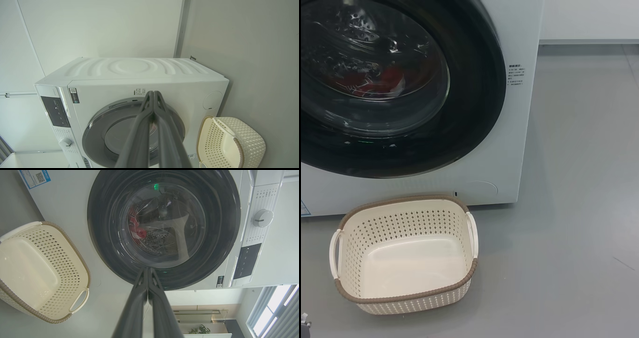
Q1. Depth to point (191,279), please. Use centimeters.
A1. 37.1 cm

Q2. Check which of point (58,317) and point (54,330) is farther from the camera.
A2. point (54,330)

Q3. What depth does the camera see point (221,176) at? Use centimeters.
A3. 23.8 cm

